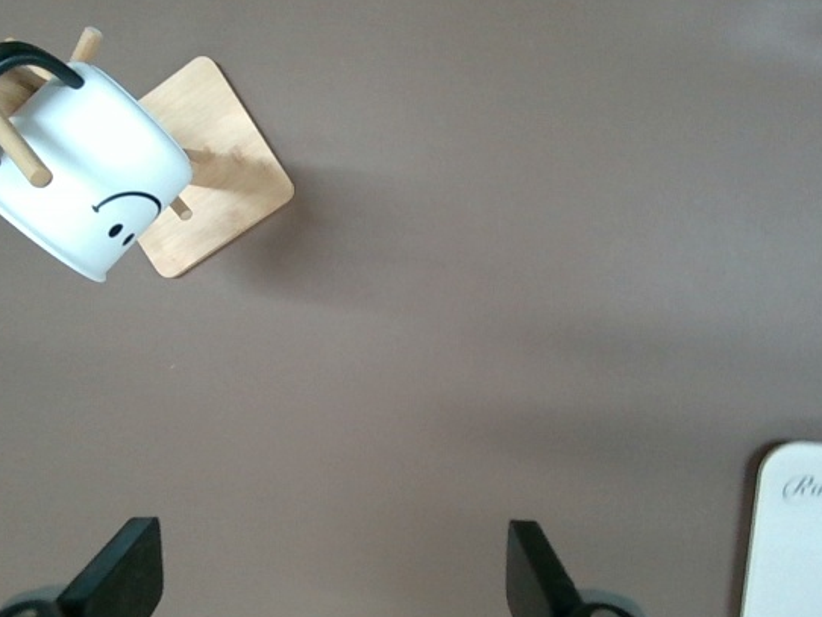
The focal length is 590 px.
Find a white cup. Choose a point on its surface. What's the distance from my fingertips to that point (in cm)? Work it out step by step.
Where the fingertips would meet: at (334, 551), depth ≈ 16.4 cm
White cup: at (119, 170), depth ≈ 30.4 cm
Ahead = object depth - fingertip depth = 30.4 - 16.4 = 14.0 cm
Right of the fingertips ≈ -12.1 cm
Down from the fingertips ≈ -14.5 cm
Distance = √(ahead² + right² + down²) = √(14.0² + (-12.1)² + (-14.5)²) = 23.5 cm
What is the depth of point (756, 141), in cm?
53.7
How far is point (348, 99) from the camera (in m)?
0.564
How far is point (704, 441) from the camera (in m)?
0.566
